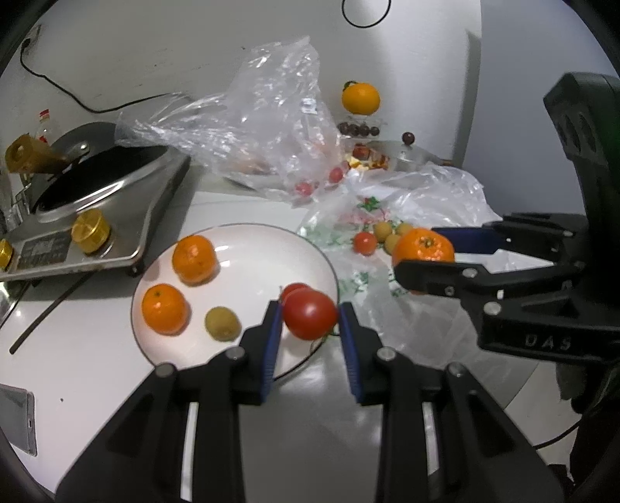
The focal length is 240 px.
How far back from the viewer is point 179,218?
0.317 meters

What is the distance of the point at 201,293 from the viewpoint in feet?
0.663

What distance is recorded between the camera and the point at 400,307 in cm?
21.1

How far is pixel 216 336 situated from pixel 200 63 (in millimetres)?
611

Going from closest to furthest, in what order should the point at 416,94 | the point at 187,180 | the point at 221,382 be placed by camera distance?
the point at 221,382
the point at 187,180
the point at 416,94

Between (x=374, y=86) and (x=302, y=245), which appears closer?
(x=302, y=245)

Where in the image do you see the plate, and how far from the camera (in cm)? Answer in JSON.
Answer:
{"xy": [248, 248], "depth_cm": 24.5}

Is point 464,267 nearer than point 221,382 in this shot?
No

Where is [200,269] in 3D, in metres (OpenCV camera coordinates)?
(-0.095, 0.017, 0.195)

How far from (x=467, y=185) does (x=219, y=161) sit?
0.389m

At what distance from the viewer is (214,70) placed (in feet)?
1.405

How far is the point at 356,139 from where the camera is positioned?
0.538 meters

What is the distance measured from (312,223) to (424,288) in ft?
0.564

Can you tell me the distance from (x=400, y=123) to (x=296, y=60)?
0.539 meters

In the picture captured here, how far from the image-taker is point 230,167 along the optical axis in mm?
347

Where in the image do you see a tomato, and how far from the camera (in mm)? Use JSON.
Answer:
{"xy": [309, 314], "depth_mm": 113}

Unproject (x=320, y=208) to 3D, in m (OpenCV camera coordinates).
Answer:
(0.015, -0.050, 0.282)

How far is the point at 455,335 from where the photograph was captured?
0.182 m

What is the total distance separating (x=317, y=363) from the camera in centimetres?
16.2
